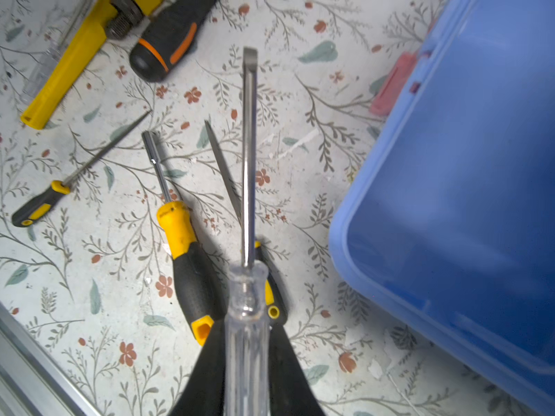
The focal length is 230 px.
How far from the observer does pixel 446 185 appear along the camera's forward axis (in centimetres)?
18.2

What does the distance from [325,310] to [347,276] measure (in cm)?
7.8

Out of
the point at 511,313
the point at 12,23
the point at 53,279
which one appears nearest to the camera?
the point at 511,313

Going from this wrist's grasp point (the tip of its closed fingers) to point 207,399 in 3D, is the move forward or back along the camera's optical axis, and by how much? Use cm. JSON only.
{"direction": "back", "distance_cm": 3.6}

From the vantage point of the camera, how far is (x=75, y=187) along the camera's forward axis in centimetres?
21.7

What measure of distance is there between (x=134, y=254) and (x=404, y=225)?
226 mm

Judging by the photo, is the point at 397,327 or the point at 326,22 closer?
the point at 397,327

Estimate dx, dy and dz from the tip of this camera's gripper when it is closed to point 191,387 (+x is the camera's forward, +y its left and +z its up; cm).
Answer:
(-3.3, 1.0, 0.3)

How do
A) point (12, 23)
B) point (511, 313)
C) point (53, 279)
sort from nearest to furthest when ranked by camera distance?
1. point (511, 313)
2. point (53, 279)
3. point (12, 23)

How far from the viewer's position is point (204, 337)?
0.16 m

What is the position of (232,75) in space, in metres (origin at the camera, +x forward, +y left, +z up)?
(0.214, 0.044, 0.117)

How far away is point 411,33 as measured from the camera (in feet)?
0.66

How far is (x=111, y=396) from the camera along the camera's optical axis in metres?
0.19

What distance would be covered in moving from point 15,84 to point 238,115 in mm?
295

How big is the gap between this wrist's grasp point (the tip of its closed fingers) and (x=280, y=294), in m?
0.09

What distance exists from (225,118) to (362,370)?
21.5 cm

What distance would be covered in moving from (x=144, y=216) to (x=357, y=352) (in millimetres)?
204

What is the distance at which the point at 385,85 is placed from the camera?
0.620ft

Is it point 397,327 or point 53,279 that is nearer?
point 397,327

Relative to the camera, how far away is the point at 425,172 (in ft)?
0.60

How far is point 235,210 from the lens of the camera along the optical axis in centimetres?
19.6

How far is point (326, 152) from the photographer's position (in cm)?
19.6

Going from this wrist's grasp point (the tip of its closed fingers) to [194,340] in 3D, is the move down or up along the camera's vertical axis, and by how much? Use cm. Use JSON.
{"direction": "down", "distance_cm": 5.4}

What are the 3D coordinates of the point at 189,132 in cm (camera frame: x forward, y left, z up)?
(21.2, 8.5, 6.8)

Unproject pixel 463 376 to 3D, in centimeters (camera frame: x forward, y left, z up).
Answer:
(16.9, -11.8, -10.1)

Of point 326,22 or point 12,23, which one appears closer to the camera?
point 326,22

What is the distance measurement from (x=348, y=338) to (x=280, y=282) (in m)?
0.06
